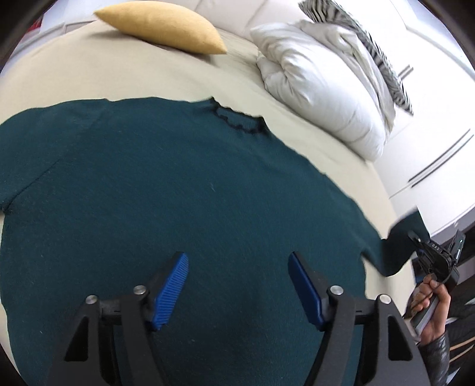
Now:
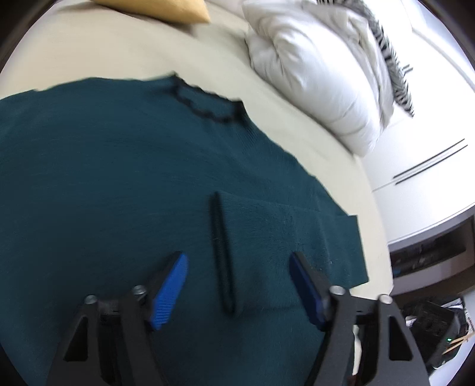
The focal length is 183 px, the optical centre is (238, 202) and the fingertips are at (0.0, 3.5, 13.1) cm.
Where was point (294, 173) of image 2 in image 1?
[307, 170]
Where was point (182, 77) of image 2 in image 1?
[217, 100]
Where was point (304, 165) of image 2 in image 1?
[315, 165]
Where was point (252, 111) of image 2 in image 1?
[271, 124]
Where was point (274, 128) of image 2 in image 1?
[289, 137]
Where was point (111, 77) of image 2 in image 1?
[165, 98]
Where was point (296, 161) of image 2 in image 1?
[307, 160]
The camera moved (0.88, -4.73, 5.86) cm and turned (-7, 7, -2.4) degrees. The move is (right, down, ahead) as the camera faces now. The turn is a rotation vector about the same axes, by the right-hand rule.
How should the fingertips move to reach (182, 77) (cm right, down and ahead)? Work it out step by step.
Match in image 1: (217, 100)
Lens distortion: too large to triangulate
Estimated depth ≈ 17.5 cm
Right of the camera ≈ -6.8 cm
Down from the camera ≈ -15.3 cm
From the fingertips = (right, down, depth) - fingertips = (-6.8, -15.3, 17.5) - (0.0, 3.5, 13.1) = (-6.8, -18.8, 4.4) cm
Between the fingers? no
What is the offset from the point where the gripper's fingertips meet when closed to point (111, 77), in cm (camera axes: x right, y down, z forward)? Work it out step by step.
Match in image 1: (165, 98)
Lens distortion: too large to triangulate
Estimated depth ≈ 11.3 cm
Right of the camera ≈ -12.5 cm
Down from the camera ≈ -12.3 cm
From the fingertips = (right, down, depth) - fingertips = (-12.5, -12.3, 11.3) - (0.0, 3.5, 13.1) = (-12.5, -15.8, -1.8) cm
Between the fingers? no
